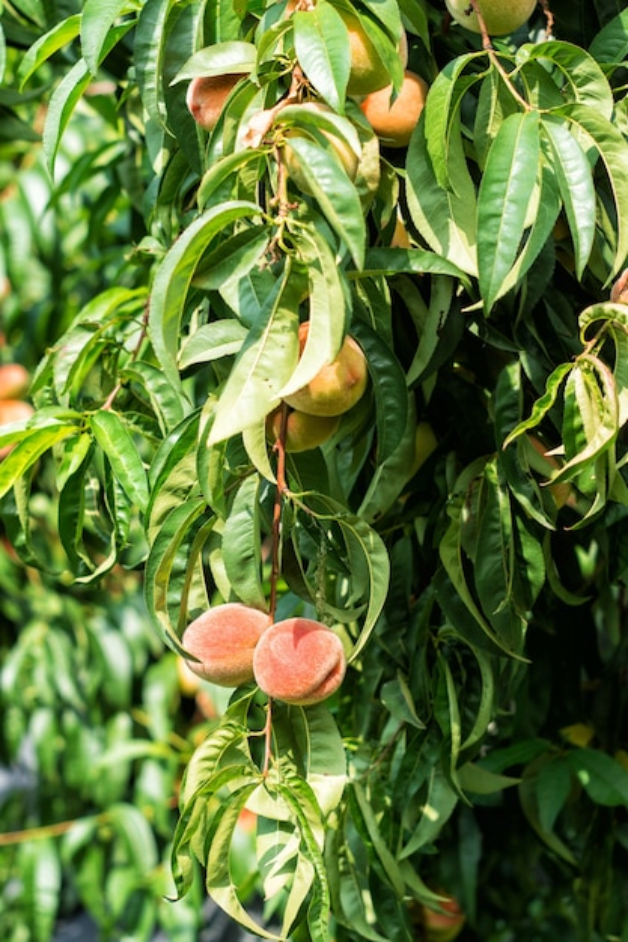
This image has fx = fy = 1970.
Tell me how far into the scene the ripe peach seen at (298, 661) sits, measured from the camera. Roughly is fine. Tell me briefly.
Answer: Looks like 143 cm.
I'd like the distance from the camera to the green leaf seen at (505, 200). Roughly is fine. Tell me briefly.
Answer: Estimated at 141 cm.
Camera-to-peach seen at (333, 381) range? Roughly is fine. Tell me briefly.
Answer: Estimated at 141 cm.
